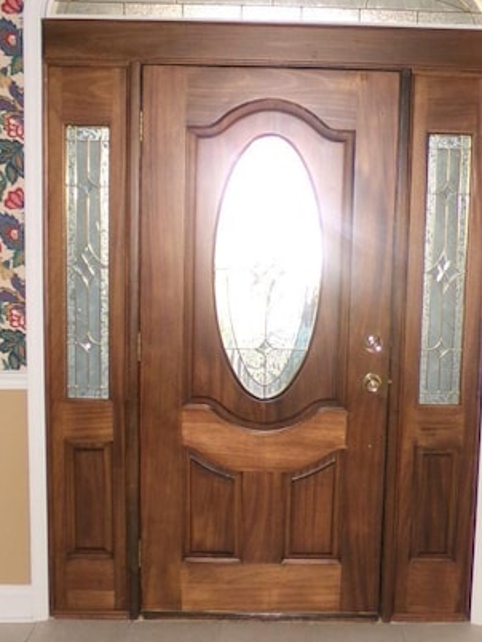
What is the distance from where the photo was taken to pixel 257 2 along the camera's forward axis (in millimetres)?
3345

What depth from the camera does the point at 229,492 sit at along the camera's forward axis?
3.53m

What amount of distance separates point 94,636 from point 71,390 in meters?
0.88

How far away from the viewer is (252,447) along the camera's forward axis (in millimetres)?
3489

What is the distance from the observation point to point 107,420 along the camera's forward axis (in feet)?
11.5

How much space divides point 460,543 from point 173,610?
1093 millimetres

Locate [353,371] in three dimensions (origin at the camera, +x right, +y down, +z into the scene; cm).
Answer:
(41, 18, 345)

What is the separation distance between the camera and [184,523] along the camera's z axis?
11.7 feet

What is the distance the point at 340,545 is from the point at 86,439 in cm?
101

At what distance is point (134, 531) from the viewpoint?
3.54m

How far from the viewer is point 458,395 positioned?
3469 millimetres

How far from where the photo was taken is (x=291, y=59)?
10.9ft

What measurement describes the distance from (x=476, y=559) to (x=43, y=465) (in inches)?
63.8

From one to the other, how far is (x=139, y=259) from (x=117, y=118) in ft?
1.63

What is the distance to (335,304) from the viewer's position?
343 cm

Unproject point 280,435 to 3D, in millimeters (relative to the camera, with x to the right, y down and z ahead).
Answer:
(144, 413, 3474)

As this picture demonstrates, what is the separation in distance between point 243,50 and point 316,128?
370 mm

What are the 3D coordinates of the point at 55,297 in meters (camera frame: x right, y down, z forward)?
(-0.66, -0.08, 3.47)
